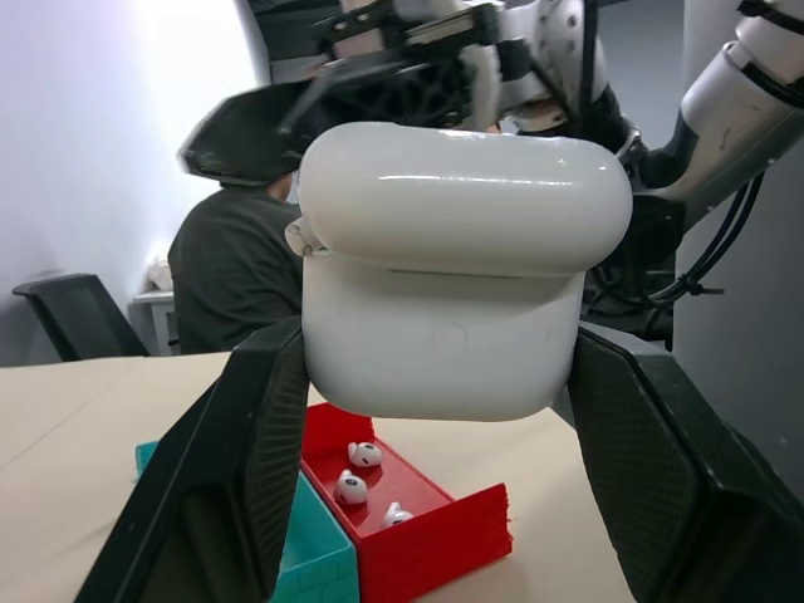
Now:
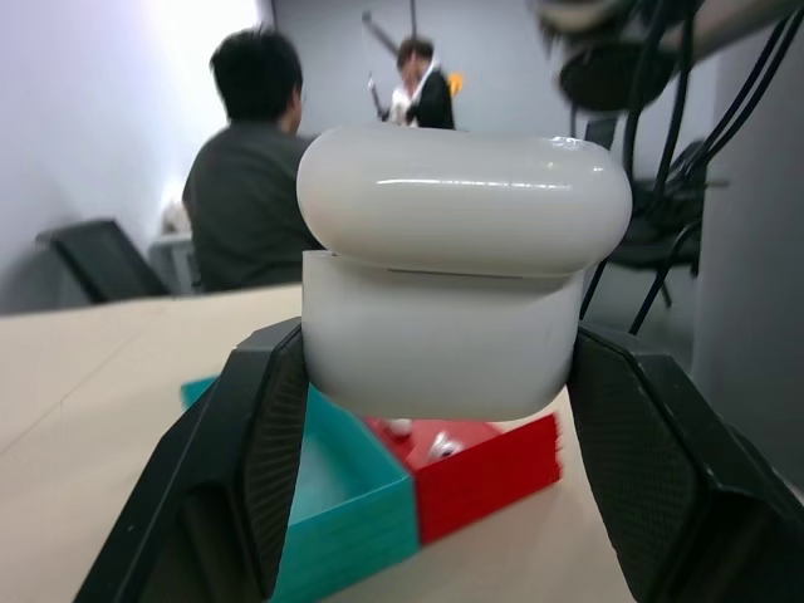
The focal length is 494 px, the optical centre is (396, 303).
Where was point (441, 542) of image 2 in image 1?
out of view
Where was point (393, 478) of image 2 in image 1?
[339, 545]
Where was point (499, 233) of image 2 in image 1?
moved
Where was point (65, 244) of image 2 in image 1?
[43, 298]
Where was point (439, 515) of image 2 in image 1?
[384, 587]
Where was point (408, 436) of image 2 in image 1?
[363, 505]
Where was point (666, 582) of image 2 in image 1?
on the gripper
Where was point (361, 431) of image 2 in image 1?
[312, 497]
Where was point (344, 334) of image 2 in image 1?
moved
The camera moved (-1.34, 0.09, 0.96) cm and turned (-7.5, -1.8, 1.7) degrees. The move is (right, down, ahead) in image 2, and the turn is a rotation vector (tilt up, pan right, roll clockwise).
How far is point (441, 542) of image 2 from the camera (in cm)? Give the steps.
Same point in image 1: out of view, so can't triangulate
Depth by eye ~ 21.6 cm
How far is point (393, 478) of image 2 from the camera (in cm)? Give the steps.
Same point in image 1: (339, 545)
Lens distortion: small
With the camera's turn undone = (339, 545) rotated by (7.5, 1.8, -1.7) degrees = (363, 470)
Shift in x = 363 - 393 = -30 px
Pixels from centre = 363 - 396 = -33 px
Depth = (focal length * move right - pixels from centre * move ahead) / shift = (494 * (-1.34) - (-33) * 0.96) / (-30) = (-661.96 - (-31.68)) / (-30) = -630.28 / (-30) = 21.0 cm
